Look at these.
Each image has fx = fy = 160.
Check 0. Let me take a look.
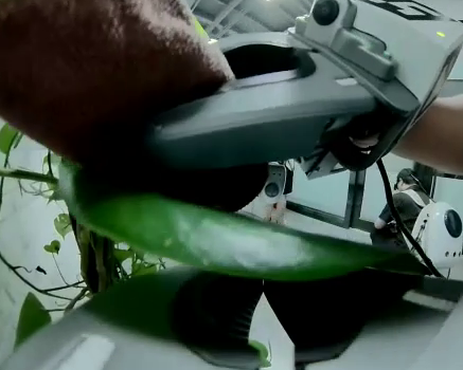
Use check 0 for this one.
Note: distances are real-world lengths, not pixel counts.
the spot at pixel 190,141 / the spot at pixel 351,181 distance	2.290 metres
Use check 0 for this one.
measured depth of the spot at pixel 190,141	0.064 metres
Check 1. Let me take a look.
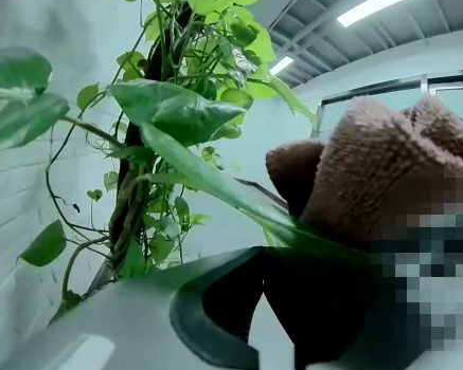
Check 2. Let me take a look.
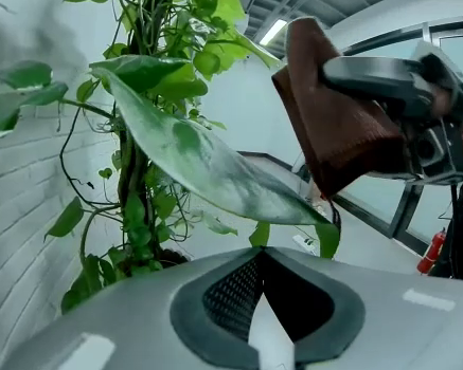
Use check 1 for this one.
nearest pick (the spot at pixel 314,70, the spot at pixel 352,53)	the spot at pixel 352,53
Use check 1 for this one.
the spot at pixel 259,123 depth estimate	4.046 metres
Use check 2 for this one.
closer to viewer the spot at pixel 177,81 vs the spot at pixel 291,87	the spot at pixel 291,87
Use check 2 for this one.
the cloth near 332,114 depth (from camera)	0.091 metres
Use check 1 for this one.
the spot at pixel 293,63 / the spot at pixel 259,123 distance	1.754 metres
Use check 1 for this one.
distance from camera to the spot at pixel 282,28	1.938 metres
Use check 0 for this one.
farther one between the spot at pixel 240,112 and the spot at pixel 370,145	the spot at pixel 370,145
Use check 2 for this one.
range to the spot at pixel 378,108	0.081 metres
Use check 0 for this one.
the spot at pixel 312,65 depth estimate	0.071 metres
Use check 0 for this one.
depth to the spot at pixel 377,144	0.078 metres
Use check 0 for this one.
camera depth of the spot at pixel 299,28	0.087 metres
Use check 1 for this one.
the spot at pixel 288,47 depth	2.253 metres
